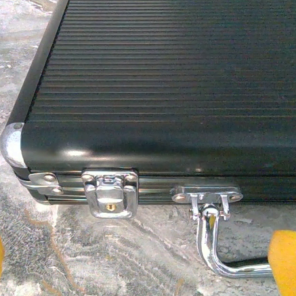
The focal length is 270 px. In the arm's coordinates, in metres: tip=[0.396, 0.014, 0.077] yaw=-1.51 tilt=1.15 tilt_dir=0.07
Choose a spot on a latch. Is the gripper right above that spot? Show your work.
Latch: pixel (110, 194)
Spot straight below the gripper: (135, 287)
Gap right in the picture ~ -0.012 m
Gap up in the picture ~ 0.034 m
Picture right, in the arm's axes = (cos(yaw), sin(yaw)) = (cos(-1.51), sin(-1.51)) = (0.061, -0.998)
Picture up, in the arm's axes = (-sin(yaw), cos(yaw)) = (0.998, 0.061)
Move = gap right * picture right + gap up * picture up = -0.012 * (0.061, -0.998) + 0.034 * (0.998, 0.061) = (0.033, 0.014) m
New position = tip + move = (0.396, 0.014) + (0.033, 0.014) = (0.429, 0.028) m
Length of the move = sqrt(0.033**2 + 0.014**2) = 0.036 m
Lined up (within 0.02 m)? 0.036 >= 0.02, so no
